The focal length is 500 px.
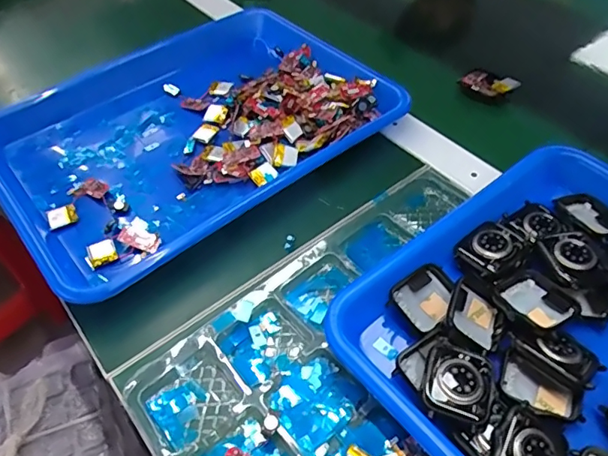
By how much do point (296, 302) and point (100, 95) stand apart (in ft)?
1.01

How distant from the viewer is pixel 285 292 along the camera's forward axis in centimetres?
34.3

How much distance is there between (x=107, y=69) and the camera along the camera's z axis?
50.4 centimetres

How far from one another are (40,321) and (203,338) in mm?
1127

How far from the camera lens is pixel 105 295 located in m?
0.33

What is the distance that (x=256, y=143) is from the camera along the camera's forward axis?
420 millimetres

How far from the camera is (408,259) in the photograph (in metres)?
0.31

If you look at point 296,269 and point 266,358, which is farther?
point 296,269

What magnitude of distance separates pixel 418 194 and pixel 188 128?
209 mm

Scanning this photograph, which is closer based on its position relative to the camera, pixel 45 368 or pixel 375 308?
pixel 375 308

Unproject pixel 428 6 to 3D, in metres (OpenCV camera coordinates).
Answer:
(0.355, -0.635, 1.443)

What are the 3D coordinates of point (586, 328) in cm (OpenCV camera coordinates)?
(17.3, 6.1, 30.8)

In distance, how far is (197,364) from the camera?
31.4cm

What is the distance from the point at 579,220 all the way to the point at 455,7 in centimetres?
134.1

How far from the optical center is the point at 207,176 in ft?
1.34

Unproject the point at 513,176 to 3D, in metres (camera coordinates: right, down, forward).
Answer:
(0.148, -0.036, 0.358)

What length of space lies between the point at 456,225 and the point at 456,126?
1.53m

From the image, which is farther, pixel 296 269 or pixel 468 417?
pixel 296 269

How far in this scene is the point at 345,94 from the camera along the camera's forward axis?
455 mm

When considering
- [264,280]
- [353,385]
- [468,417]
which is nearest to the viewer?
[468,417]

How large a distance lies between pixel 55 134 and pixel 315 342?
0.35 meters

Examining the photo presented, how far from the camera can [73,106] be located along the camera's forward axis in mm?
491

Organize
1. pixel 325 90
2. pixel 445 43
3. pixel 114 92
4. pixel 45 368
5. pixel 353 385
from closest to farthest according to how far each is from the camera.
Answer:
pixel 353 385 → pixel 325 90 → pixel 114 92 → pixel 45 368 → pixel 445 43
